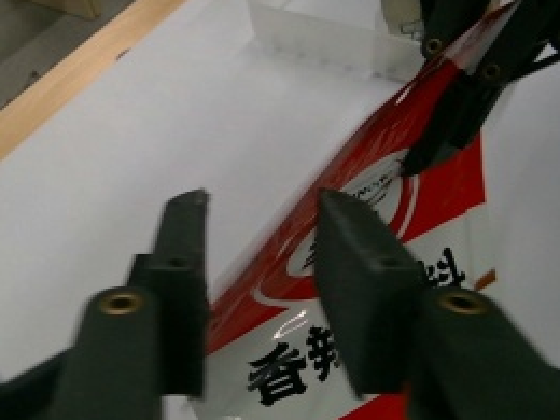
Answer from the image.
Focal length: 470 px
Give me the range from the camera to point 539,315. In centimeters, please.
30.4 centimeters

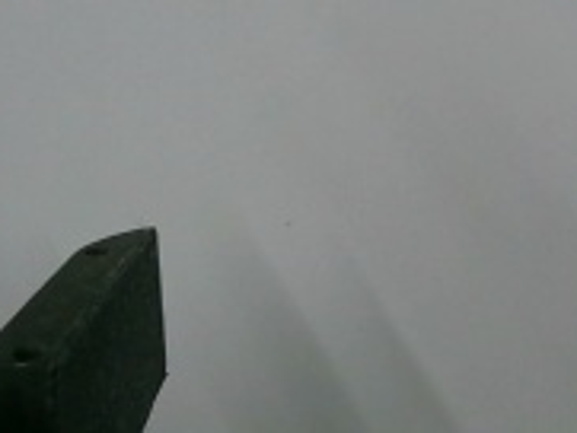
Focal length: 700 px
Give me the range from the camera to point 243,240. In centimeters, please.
14.8 centimeters

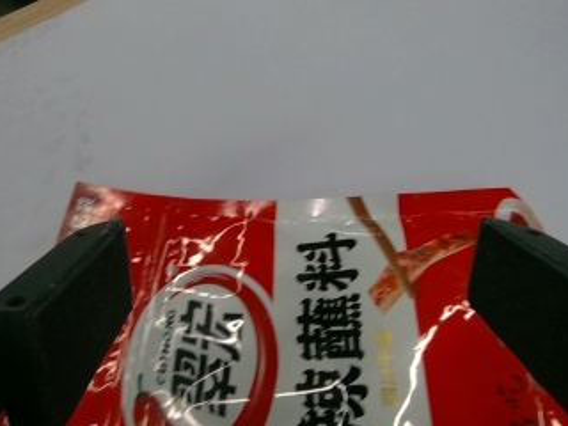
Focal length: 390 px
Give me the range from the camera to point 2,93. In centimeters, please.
27.1 centimeters

